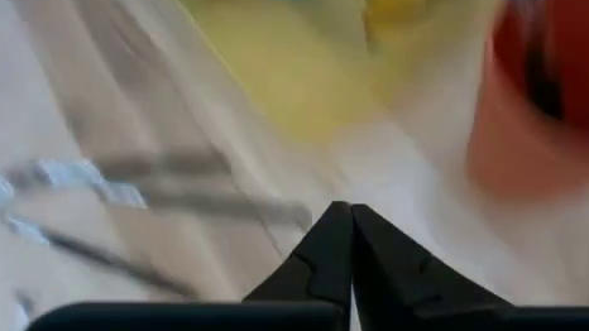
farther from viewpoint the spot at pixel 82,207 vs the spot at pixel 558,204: spot at pixel 82,207
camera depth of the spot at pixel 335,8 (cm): 27.8
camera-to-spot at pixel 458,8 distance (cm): 26.1
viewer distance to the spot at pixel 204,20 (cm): 29.5
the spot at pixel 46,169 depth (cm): 27.8
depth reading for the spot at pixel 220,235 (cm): 24.1
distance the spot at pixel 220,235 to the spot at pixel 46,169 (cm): 13.2
